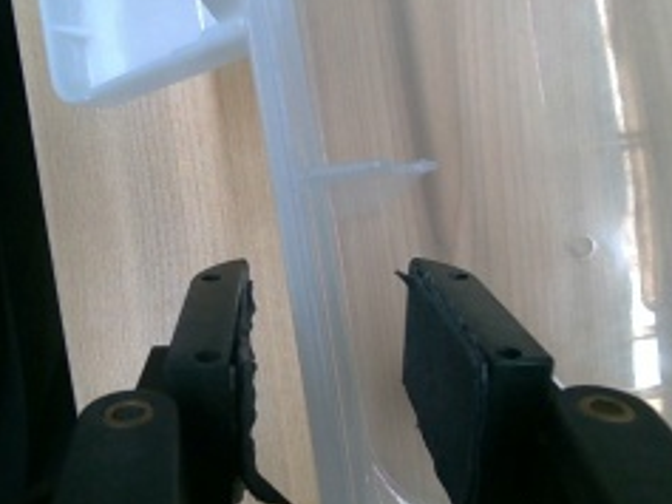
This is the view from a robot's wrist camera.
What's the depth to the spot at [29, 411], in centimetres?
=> 21.9 cm.
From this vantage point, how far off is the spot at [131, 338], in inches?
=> About 7.2 in.
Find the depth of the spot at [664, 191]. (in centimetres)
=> About 18.2 cm from the camera.
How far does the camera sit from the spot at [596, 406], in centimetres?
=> I'd say 6.9 cm.
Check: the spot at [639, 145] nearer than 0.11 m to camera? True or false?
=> false
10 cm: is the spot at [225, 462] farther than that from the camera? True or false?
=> false
